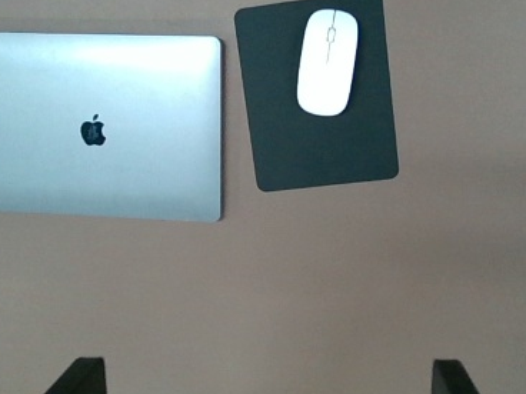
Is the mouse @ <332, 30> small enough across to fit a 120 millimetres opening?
yes
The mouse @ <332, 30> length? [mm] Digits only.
112
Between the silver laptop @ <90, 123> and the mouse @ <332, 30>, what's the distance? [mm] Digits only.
298
